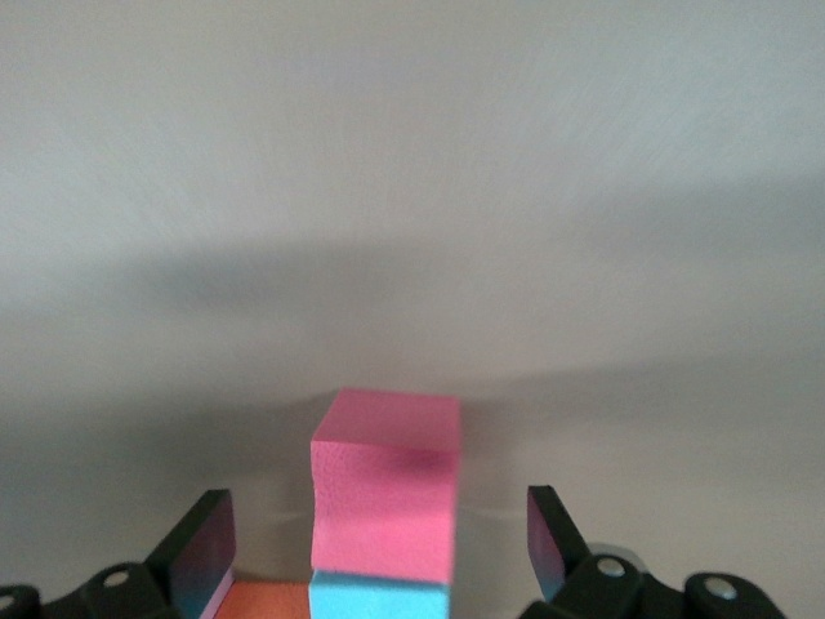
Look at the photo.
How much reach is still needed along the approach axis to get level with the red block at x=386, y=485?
0.033 m.

